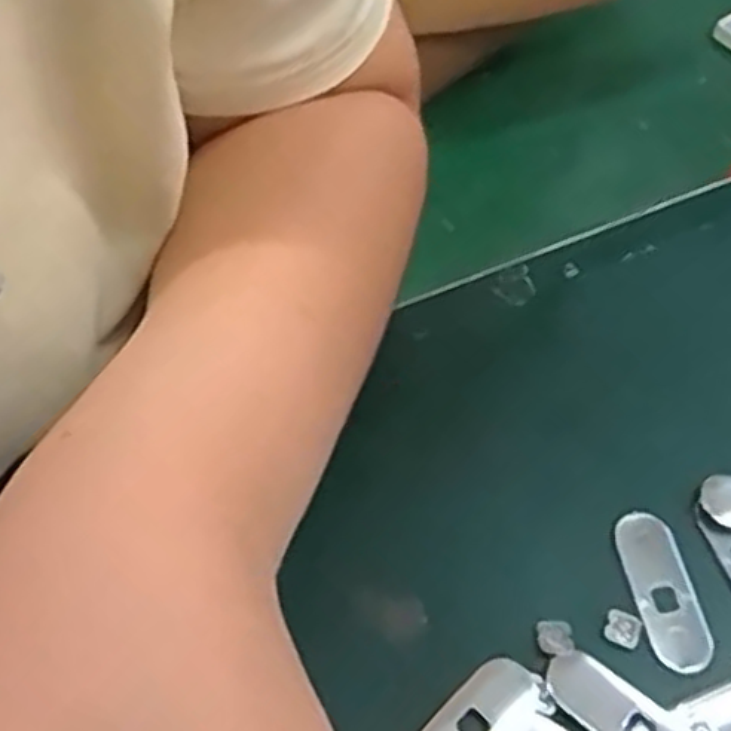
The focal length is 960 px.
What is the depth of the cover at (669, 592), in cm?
29.4
